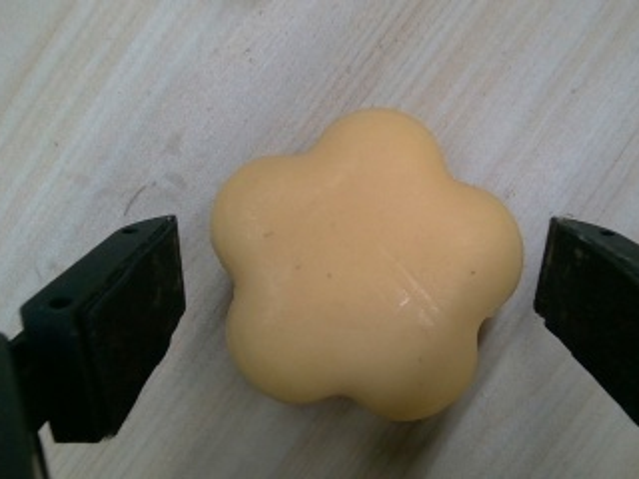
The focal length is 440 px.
Is the width of the flower-shaped orange soap above 3 centimetres? Format: JSON
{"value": true}
